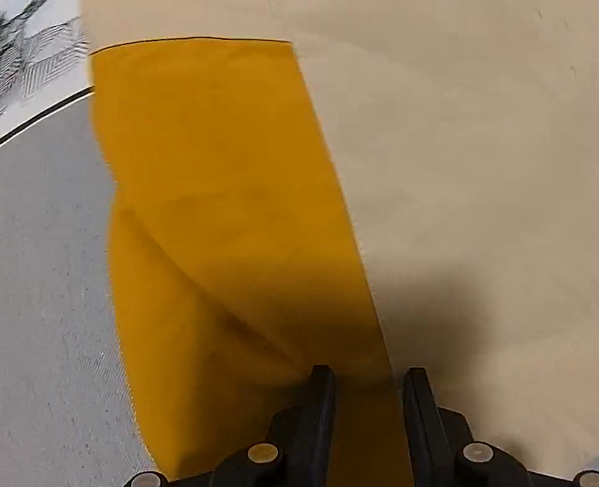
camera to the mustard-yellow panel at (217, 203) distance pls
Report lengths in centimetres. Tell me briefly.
Somewhere near 12.6 centimetres.

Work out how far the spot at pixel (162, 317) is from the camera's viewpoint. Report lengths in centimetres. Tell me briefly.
That's 12.0 centimetres.

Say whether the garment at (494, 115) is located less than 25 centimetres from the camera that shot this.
Yes

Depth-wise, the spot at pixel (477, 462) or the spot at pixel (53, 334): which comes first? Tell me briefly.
The spot at pixel (477, 462) is in front.

